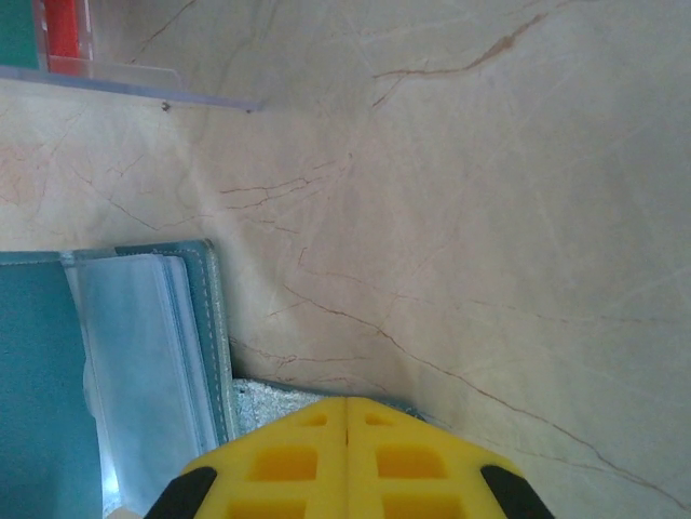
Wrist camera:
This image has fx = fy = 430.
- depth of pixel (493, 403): 78 mm.
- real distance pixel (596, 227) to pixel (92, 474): 162 mm.
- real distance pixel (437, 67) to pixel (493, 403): 61 mm.
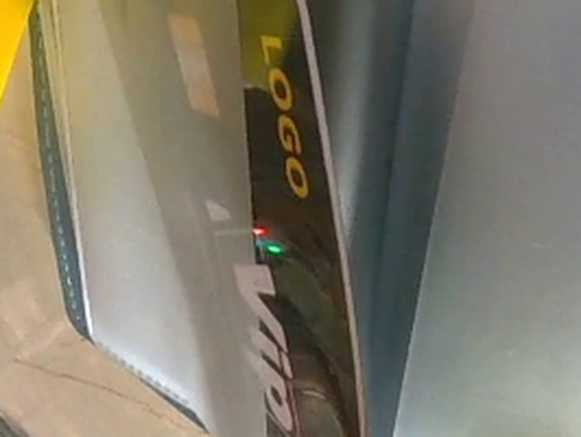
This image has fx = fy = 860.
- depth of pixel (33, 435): 228 mm.
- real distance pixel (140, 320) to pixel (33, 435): 98 mm.
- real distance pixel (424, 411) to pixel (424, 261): 23 mm.
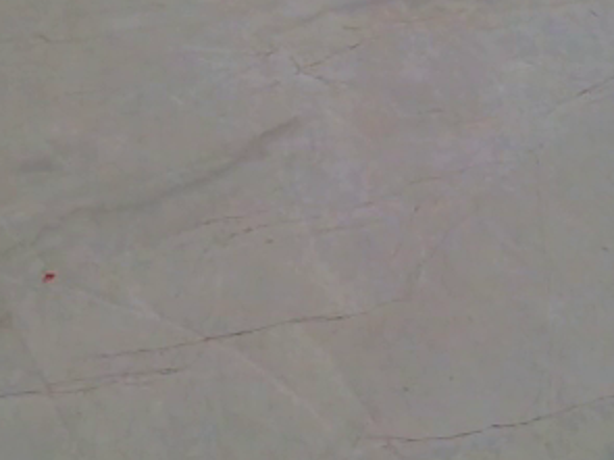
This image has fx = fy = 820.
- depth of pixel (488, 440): 173 mm.
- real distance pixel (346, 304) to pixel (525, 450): 53 mm.
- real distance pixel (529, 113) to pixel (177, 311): 117 mm.
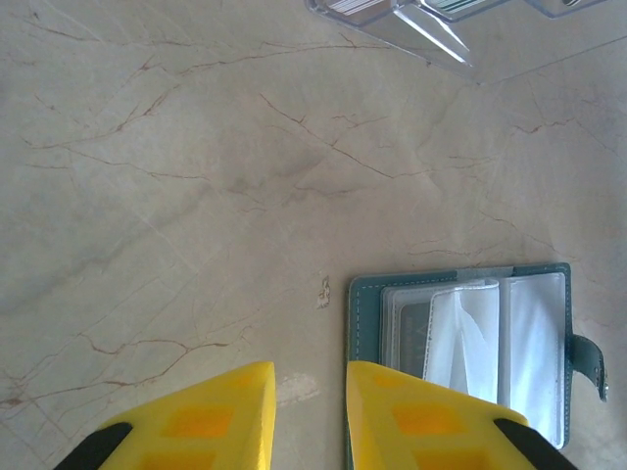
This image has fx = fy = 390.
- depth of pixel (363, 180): 145 mm.
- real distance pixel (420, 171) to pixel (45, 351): 141 mm.
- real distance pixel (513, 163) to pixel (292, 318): 146 mm.
